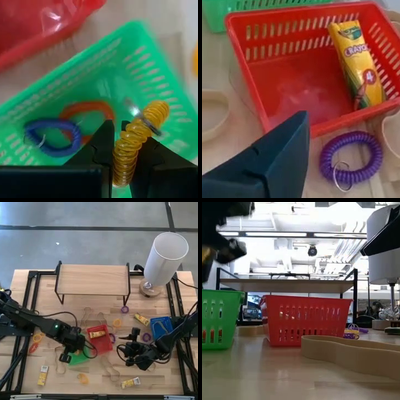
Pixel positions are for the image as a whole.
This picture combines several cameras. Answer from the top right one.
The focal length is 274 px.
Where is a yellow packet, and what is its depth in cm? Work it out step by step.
Location: (357, 67)
Edge pixels: (342, 67), (372, 57)
Size in the image = √((372 - 342)² + (67 - 57)²) = 32 px
True size ≈ 3.0 cm
Distance from the camera = focal length · true size / size in the image = 274 · 3.0 / 32 = 25.7 cm
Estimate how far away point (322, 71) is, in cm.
28.0
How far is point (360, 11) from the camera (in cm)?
28.1
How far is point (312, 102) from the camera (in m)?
0.254
